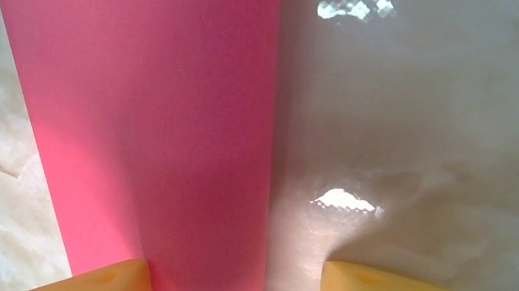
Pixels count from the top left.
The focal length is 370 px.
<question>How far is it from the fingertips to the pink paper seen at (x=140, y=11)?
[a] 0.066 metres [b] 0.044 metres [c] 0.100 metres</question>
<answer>[a]</answer>
